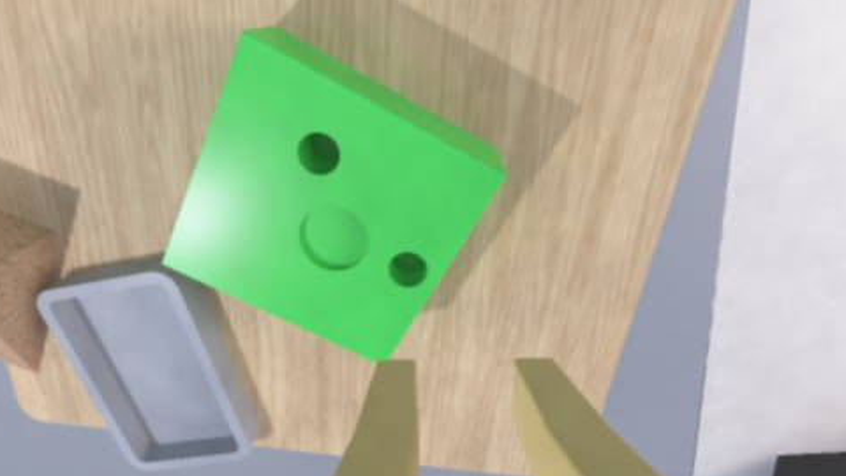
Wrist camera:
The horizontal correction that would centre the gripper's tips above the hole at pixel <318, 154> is 60 mm.
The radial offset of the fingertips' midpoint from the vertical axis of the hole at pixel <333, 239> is 67 mm.
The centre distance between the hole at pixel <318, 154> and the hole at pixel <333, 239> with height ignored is 42 mm.
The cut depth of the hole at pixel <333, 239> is 4 mm.
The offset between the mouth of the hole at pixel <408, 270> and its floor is 17 mm.
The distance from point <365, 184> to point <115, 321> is 212 mm.
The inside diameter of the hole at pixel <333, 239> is 34 mm.
